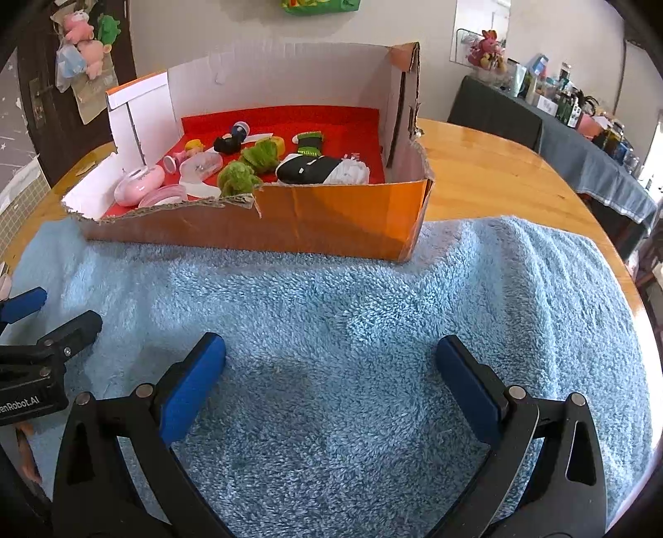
- Looking at this photo, what's the depth of the cardboard box located at <331, 219>? In inches, please.
- ~4.2 inches
- Camera distance of the blue towel located at <373, 298>? In inches, please.
- ~4.7 inches
- Compare the wooden bench located at <497, 166> with the spot at <385, 226>: which one is closer to the camera?
- the spot at <385, 226>
- Distance between the spot at <369, 262> and the cardboard box located at <331, 219> please
In inches, please.
- ~1.5 inches
- Depth of the spot at <369, 262> minus depth of the spot at <283, 205>? In inches, please.
- ~1.3 inches
- Who is nearer to the camera, the spot at <148, 287> or the spot at <502, 444>?
- the spot at <502, 444>
- how much further back is the spot at <519, 240> compared to the spot at <185, 400>
In inches, please.
- ~2.8 inches
